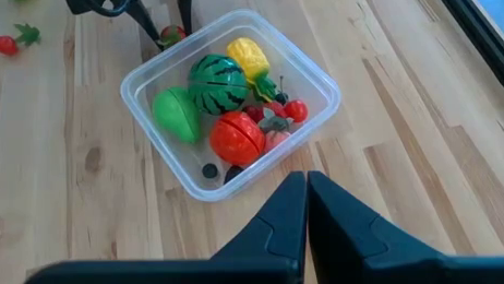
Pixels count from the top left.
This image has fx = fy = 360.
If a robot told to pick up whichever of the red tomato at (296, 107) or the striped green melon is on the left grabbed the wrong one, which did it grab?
The red tomato

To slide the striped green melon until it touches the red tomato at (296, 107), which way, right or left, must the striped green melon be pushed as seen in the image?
Right

